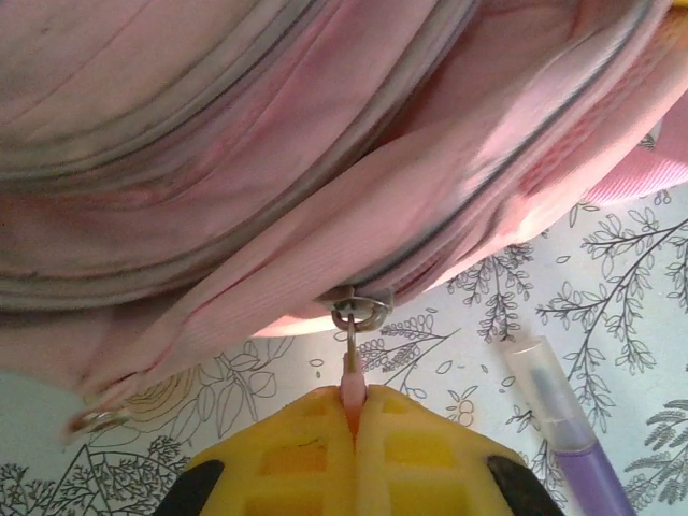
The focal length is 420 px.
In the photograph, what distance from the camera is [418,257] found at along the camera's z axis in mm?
97

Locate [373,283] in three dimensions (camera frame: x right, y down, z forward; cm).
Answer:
(0.6, 0.6, 9.9)

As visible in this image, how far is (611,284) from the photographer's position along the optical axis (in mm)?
157

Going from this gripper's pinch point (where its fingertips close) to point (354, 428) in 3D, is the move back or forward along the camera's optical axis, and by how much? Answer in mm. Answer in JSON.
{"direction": "back", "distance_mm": 20}

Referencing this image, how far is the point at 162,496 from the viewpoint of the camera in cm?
13.2

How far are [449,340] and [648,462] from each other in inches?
3.25

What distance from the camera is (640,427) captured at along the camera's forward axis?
0.148 m

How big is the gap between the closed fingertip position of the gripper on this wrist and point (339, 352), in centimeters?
5.1

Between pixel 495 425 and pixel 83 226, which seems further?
pixel 495 425

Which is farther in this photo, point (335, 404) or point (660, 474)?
point (660, 474)

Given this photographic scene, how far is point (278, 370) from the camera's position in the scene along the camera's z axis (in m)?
0.142

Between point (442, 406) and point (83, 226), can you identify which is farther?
point (442, 406)

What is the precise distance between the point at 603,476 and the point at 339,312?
0.345 feet

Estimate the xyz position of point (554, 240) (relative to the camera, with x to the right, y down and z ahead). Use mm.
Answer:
(78, -7, 158)

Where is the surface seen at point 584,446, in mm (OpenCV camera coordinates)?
(76, 60, 133)

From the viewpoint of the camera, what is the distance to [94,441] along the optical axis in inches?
5.25

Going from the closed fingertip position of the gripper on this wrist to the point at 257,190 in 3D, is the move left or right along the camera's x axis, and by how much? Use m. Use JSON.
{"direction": "left", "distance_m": 0.026}

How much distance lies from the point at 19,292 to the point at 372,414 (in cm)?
10.4

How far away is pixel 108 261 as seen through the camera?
0.114 meters

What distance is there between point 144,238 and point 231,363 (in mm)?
52

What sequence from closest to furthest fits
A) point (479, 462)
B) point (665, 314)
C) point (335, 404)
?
point (479, 462) → point (335, 404) → point (665, 314)

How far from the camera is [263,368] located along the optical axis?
0.141m

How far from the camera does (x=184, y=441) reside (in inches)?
5.33

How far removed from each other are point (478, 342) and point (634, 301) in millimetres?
63

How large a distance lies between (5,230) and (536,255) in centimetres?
17.0

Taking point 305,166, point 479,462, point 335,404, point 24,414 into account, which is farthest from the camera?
point 24,414

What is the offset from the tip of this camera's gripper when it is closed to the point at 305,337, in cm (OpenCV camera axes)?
(-1.6, -0.7, 5.1)
